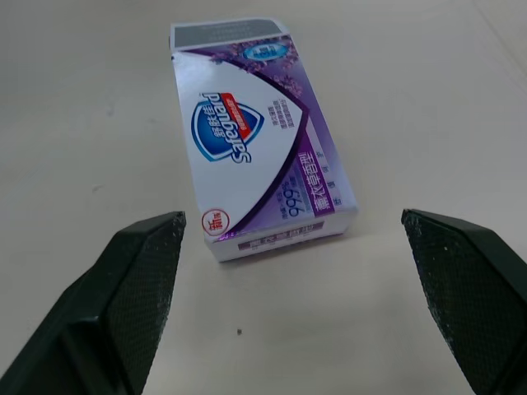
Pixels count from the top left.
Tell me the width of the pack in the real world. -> I'd estimate 59 mm.
